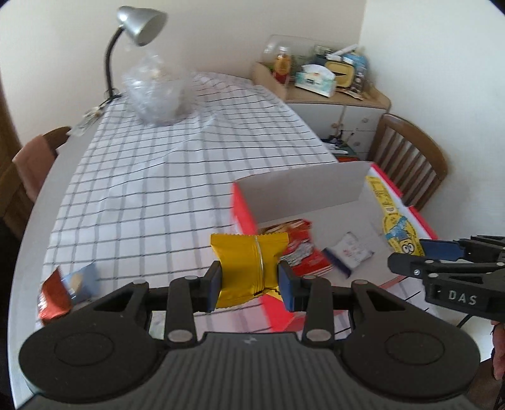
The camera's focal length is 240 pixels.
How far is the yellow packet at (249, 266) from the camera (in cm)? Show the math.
Real size ~ 4.3 cm
Opposite edges: (249, 235), (250, 299)
Apparent size = sqrt((250 - 249)**2 + (299 - 235)**2) = 64 px
Distance from the camera = focal length * real size / apparent size = 240 * 4.3 / 64 = 16.1 cm
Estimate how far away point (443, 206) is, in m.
0.792
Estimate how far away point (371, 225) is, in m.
0.444
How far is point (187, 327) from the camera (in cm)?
6.3
